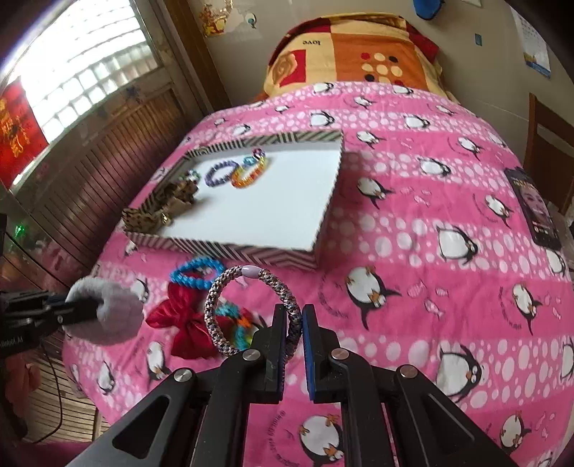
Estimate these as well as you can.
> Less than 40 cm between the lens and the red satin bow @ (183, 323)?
yes
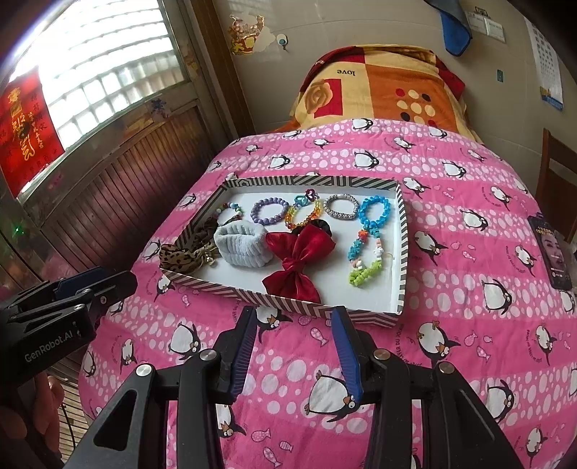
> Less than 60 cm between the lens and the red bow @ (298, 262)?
yes
